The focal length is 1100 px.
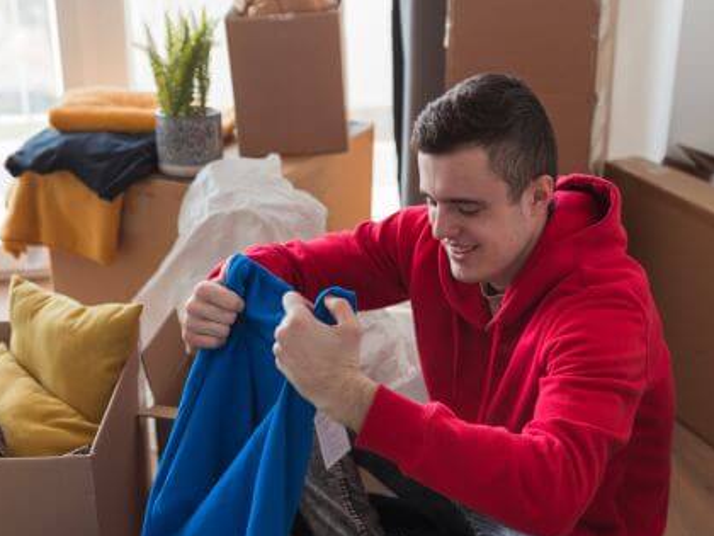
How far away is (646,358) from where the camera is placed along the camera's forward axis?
53.3 inches

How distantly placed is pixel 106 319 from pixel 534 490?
2.75 ft

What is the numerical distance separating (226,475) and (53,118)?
4.68 ft

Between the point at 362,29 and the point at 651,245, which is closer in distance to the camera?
the point at 651,245

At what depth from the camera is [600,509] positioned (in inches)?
59.8

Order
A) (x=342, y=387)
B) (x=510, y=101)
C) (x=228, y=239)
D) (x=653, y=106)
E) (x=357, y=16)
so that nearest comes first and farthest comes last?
1. (x=342, y=387)
2. (x=510, y=101)
3. (x=228, y=239)
4. (x=653, y=106)
5. (x=357, y=16)

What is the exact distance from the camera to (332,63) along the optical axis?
2.44 meters

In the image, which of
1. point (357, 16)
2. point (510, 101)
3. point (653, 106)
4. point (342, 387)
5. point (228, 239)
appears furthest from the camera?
point (357, 16)

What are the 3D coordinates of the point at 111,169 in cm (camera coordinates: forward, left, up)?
(238, 53, 21)

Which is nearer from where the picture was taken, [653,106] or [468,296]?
[468,296]

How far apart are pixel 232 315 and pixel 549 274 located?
0.42 meters

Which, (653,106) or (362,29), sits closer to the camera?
(653,106)

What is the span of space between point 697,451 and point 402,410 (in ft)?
4.14

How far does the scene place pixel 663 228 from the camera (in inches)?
91.5

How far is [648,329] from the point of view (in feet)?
4.54

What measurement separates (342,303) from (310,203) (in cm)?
106

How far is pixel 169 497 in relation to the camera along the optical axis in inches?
54.1

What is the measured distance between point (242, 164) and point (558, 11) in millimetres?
723

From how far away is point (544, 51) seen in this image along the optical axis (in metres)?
2.28

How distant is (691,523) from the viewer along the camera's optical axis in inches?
78.9

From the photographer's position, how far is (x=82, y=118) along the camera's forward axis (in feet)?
8.25

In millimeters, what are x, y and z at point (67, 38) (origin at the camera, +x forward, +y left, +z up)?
(2900, 760, 602)

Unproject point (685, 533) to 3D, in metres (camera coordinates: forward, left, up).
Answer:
(1.97, -0.59, -0.48)
